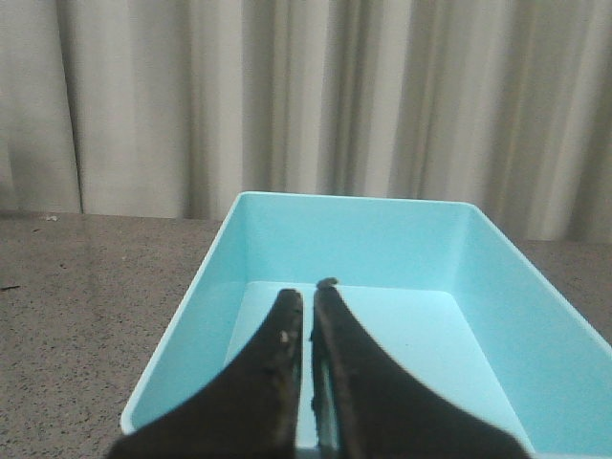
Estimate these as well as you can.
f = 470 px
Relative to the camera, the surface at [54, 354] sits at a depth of 0.391 meters.
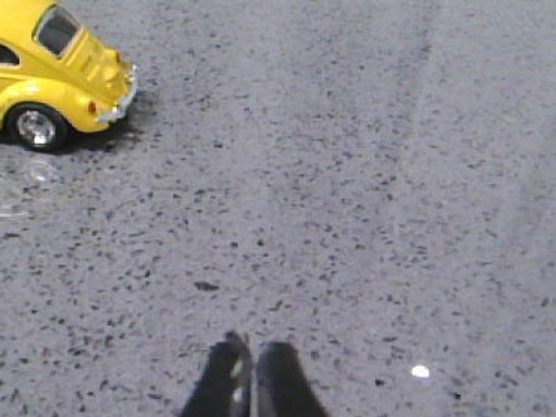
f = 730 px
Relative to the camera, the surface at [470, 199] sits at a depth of 0.237 meters.
